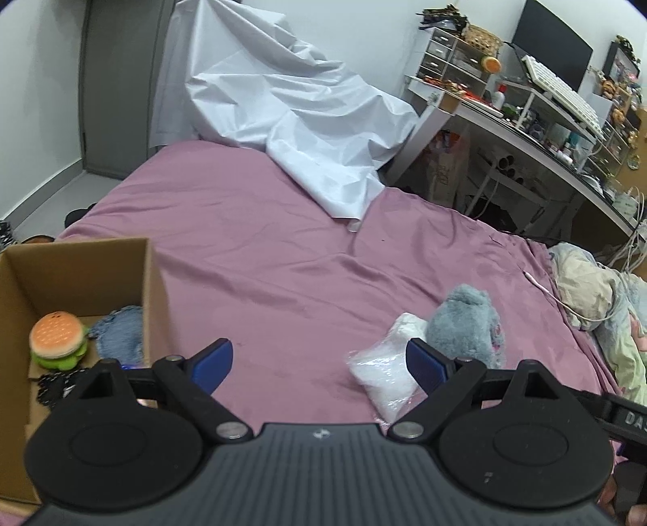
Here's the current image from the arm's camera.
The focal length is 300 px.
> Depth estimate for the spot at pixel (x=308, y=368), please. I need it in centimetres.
About 26.0 cm
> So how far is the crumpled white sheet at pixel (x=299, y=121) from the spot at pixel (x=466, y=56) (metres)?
About 0.545 m
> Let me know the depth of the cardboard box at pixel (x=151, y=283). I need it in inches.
About 7.2 in
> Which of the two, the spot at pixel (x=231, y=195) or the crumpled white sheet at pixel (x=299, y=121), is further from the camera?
The crumpled white sheet at pixel (x=299, y=121)
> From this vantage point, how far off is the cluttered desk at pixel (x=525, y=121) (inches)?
About 26.0 in
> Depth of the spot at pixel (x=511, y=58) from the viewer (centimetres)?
About 62.9 cm
